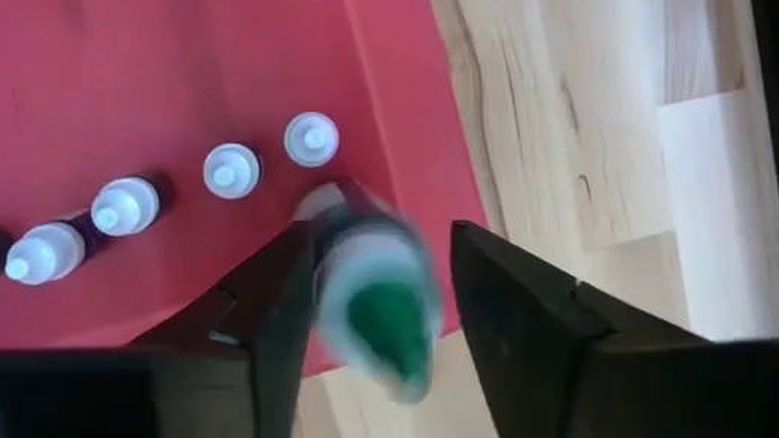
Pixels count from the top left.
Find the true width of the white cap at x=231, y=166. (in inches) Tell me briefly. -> The physical width of the white cap at x=231, y=166 comes out to 0.6 in.
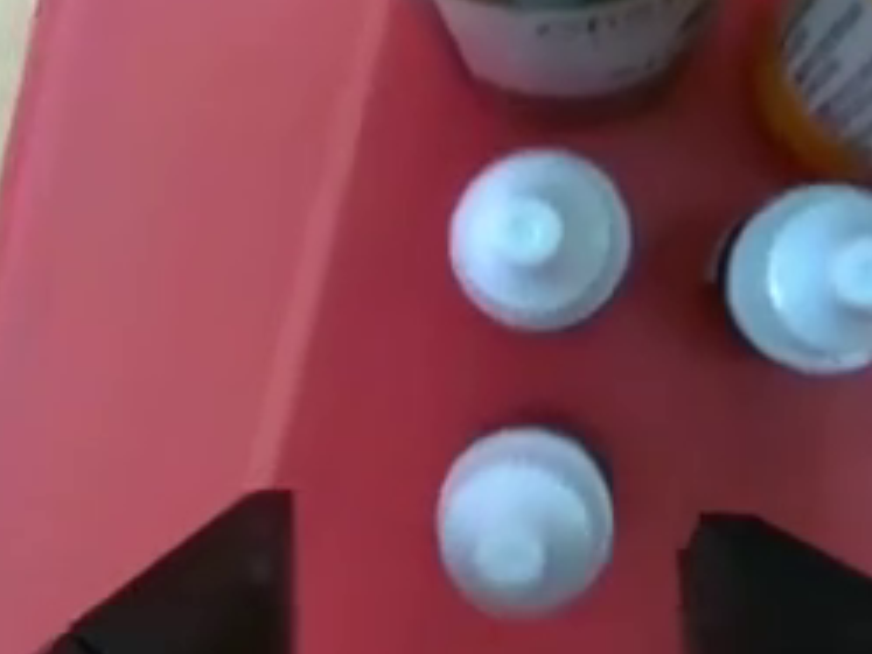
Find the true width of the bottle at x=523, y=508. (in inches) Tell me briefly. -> The physical width of the bottle at x=523, y=508 comes out to 0.6 in.
